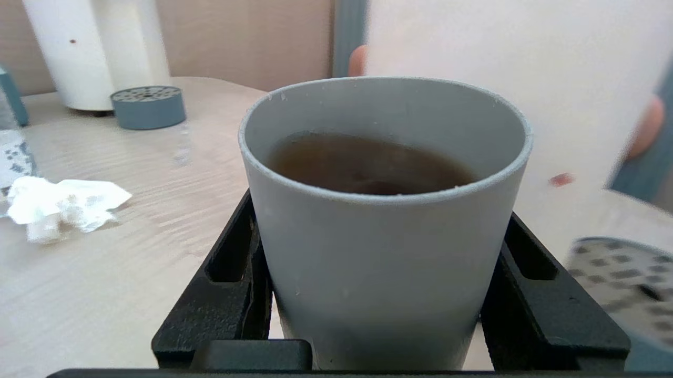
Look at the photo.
Q: Work out how far pixel (650, 361) is from the camera's viewpoint. In mm, please.
A: About 226 millimetres.
Q: Tell me if pixel (189, 48) is nearer to the camera than 2000 millimetres.
A: Yep.
Q: Is distance camera to pixel (105, 96) smaller than 1000 millimetres?
A: Yep.
Q: How far from the camera would you say pixel (226, 82) is? In mm, please.
A: About 914 millimetres.
Q: Guess how far pixel (78, 167) is from the lens. In mm, please.
A: About 487 millimetres.
Q: Does pixel (185, 216) or pixel (440, 90) sit farther from the camera?
A: Pixel (185, 216).
Q: Straight-line distance, pixel (78, 167) to pixel (650, 361)? In mm, please.
A: About 649 millimetres.
